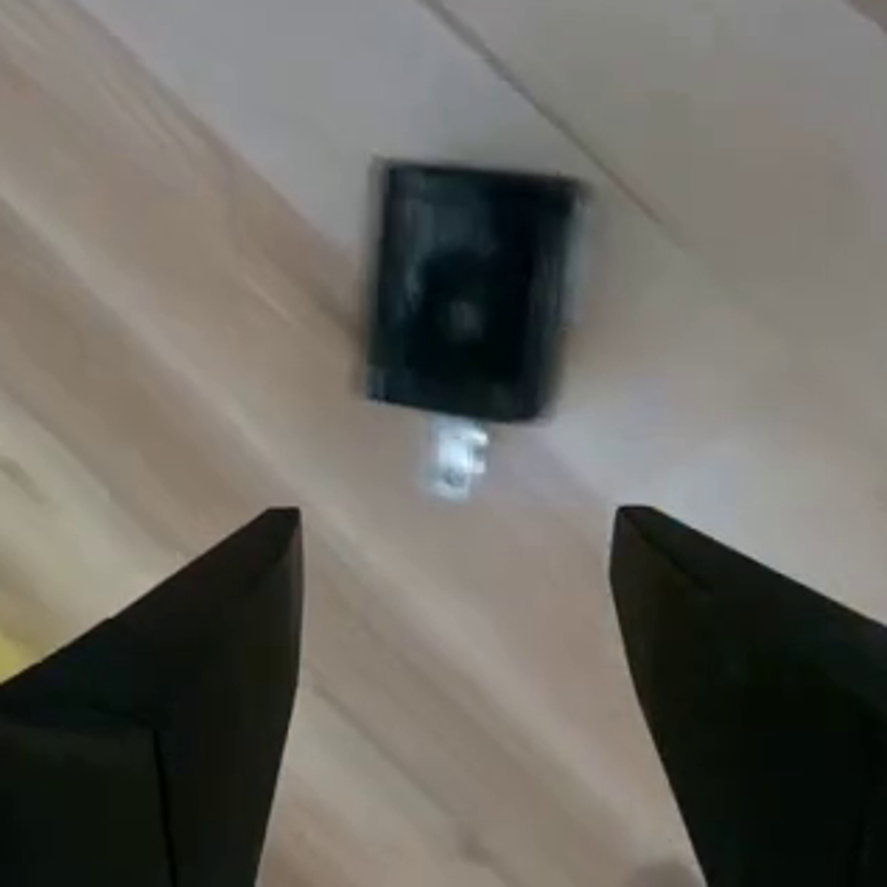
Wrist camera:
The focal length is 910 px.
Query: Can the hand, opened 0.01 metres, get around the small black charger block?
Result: No.
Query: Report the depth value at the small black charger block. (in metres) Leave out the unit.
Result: 0.136
